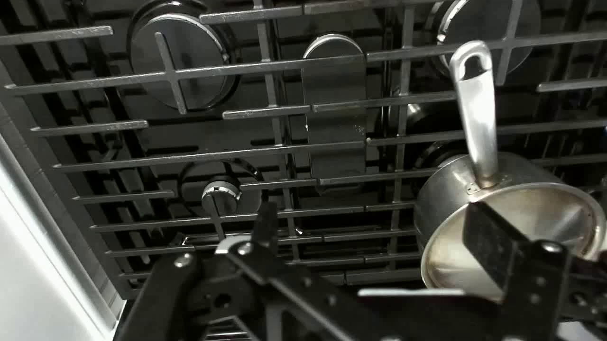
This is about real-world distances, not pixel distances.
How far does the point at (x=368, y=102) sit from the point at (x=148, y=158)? 11.3 inches
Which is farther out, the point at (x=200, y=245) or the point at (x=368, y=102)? The point at (x=200, y=245)
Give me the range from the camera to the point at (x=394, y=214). 19.5 inches
